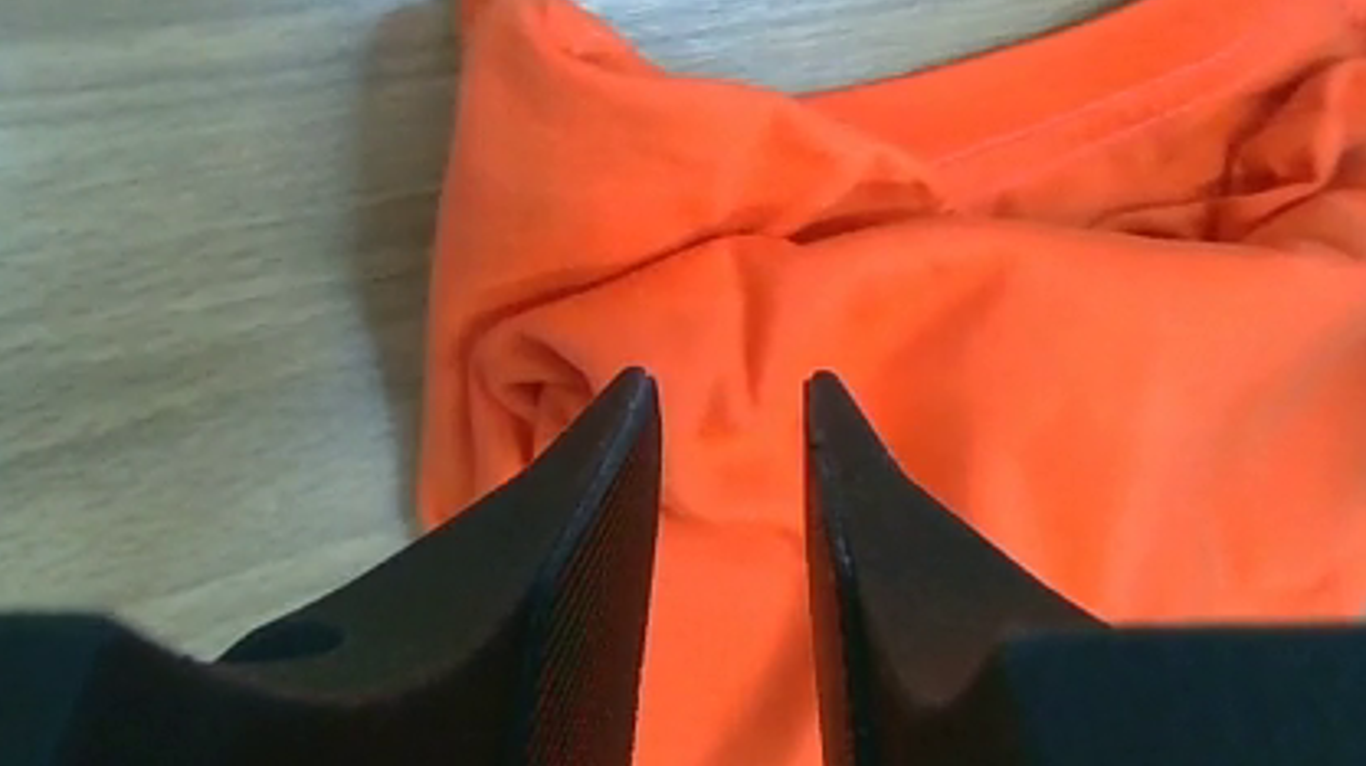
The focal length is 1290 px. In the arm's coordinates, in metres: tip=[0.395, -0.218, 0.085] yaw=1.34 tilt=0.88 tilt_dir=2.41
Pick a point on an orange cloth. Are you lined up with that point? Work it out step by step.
Orange cloth: at (1108, 263)
Spot straight below the gripper: (609, 346)
Error right in the picture ≈ 0.084 m
Error up in the picture ≈ 0.006 m
Picture right, in the arm's axes = (cos(yaw), sin(yaw)) = (cos(1.34), sin(1.34)) = (0.229, 0.973)
Picture up, in the arm's axes = (-sin(yaw), cos(yaw)) = (-0.973, 0.229)
Move = error right · picture right + error up · picture up = 0.084 · (0.229, 0.973) + 0.006 · (-0.973, 0.229) = (0.013, 0.083) m
Goal = tip + move = (0.395, -0.218) + (0.013, 0.083) = (0.408, -0.135) m
Length of the move = √(0.013² + 0.083²) = 0.084 m
Lined up (within 0.02 m)? 0.084 ≥ 0.02, so no
